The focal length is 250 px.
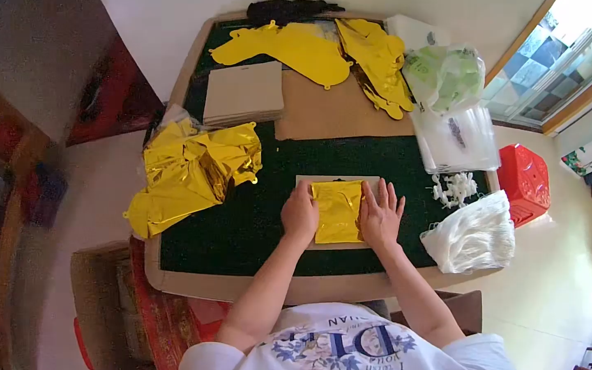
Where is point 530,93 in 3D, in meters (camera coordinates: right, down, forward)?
(1.829, -0.775, 1.246)

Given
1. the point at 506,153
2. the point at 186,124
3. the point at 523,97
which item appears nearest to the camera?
the point at 186,124

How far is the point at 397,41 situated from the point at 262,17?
0.483 m

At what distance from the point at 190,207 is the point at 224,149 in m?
0.152

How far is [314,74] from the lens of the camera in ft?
2.164

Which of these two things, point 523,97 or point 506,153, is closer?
point 506,153

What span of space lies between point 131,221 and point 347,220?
1.638 feet

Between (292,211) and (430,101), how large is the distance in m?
0.459

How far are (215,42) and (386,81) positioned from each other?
22.92 inches

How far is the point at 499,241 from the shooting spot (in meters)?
0.476

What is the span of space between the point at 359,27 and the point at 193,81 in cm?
58.4

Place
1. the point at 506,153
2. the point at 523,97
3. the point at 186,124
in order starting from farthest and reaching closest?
1. the point at 523,97
2. the point at 506,153
3. the point at 186,124

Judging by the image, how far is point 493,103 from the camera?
1.463m

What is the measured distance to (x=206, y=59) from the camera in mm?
712

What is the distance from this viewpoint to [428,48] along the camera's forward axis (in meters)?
0.613

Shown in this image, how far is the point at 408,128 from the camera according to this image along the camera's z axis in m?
0.617

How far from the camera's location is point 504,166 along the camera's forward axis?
87.9 centimetres

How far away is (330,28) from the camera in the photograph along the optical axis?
2.422 feet

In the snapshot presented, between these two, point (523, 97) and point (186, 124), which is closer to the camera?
point (186, 124)

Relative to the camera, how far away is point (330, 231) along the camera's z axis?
517mm

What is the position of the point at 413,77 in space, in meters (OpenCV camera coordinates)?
(0.342, -0.328, 0.644)

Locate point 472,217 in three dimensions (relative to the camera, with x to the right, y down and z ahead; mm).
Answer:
(409, 74, 480)
